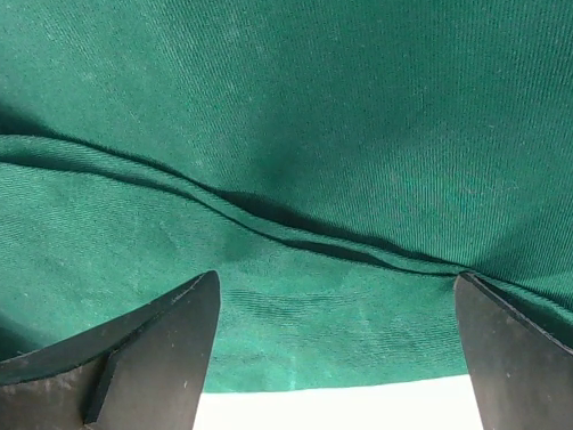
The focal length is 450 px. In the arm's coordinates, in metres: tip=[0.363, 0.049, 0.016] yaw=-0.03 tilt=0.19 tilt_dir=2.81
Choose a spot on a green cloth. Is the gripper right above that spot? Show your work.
Green cloth: at (340, 129)
Where the gripper would land: (337, 279)
Offset right in the picture ~ 0.000 m
Offset up in the picture ~ 0.057 m
Picture right, in the arm's axes = (cos(yaw), sin(yaw)) = (cos(-0.03), sin(-0.03)) = (1.000, -0.030)
Picture up, in the arm's axes = (-sin(yaw), cos(yaw)) = (0.030, 1.000)
Move = offset right * picture right + offset up * picture up = 0.000 * (1.000, -0.030) + 0.057 * (0.030, 1.000) = (0.002, 0.057) m
New position = tip + move = (0.363, 0.049) + (0.002, 0.057) = (0.365, 0.106) m
Length of the move = sqrt(0.002**2 + 0.057**2) = 0.057 m
Lined up (within 0.02 m)? 0.057 >= 0.02, so no
